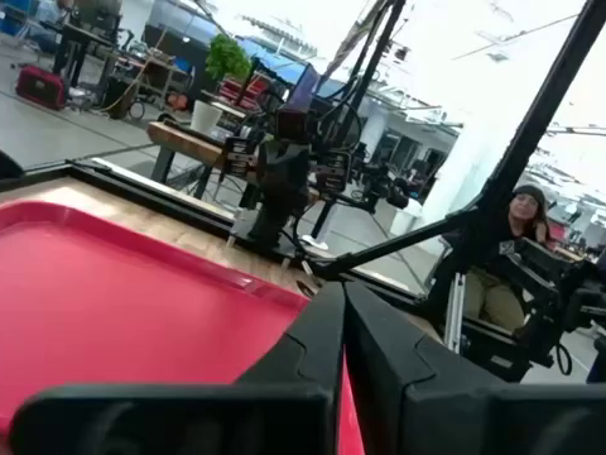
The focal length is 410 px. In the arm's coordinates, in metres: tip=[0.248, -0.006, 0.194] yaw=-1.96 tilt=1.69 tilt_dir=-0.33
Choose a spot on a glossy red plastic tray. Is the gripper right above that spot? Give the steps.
Glossy red plastic tray: pixel (52, 301)
Where the gripper would land: below the image
Offset right in the image ≈ -0.201 m
Offset up in the image ≈ 0.270 m
Image right, in the arm's axes = (cos(yaw), sin(yaw)) = (cos(-1.96), sin(-1.96)) = (-0.379, -0.925)
Image up, in the arm's axes = (-sin(yaw), cos(yaw)) = (0.925, -0.379)
Move = offset right × image right + offset up × image up = -0.201 × (-0.379, -0.925) + 0.270 × (0.925, -0.379) = (0.326, 0.084) m
New position = tip + move = (0.248, -0.006) + (0.326, 0.084) = (0.574, 0.078) m
Distance to move = √(0.326² + 0.084²) = 0.337 m
Lined up (within 0.02 m)? 0.337 ≥ 0.02, so no
